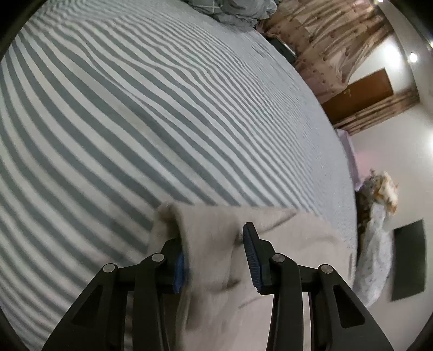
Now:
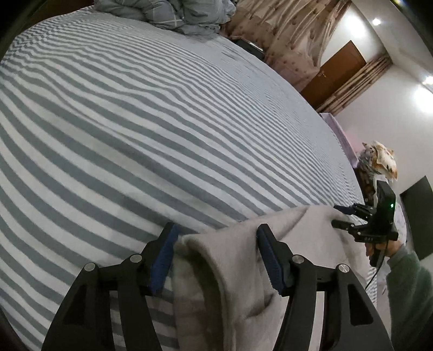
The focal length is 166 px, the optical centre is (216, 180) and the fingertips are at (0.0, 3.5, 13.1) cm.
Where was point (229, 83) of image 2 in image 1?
[249, 77]
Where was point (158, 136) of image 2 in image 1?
[170, 107]
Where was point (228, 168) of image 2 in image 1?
[226, 149]
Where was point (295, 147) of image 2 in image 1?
[299, 151]
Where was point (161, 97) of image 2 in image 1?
[182, 75]
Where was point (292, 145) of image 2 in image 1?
[295, 148]
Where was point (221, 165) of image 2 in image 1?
[221, 145]
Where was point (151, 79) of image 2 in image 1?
[177, 58]
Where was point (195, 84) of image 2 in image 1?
[216, 71]
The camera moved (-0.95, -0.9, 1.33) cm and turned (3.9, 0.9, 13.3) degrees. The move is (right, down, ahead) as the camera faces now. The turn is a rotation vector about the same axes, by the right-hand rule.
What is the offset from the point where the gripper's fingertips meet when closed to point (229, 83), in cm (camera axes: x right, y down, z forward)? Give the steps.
Match in image 1: (249, 77)
Lens distortion: too large to triangulate
Depth by eye: about 24.8 cm
Right of the camera: about 2.2 cm
Down from the camera: about -16.7 cm
From the fingertips = (right, down, depth) - fingertips = (2.2, -16.7, 24.8) - (0.0, 3.5, 13.1) = (2.2, -20.2, 11.7) cm
Between the fingers? no
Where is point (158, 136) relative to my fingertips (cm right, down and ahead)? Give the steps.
Match in image 1: (170, 107)
Lens distortion: too large to triangulate
Depth by eye: about 11.8 cm
Right of the camera: about -4.5 cm
Down from the camera: about -3.4 cm
From the fingertips = (right, down, depth) - fingertips = (-4.5, -3.4, 11.8) - (0.0, 3.5, 13.1) = (-4.5, -6.9, -1.3) cm
Between the fingers? no
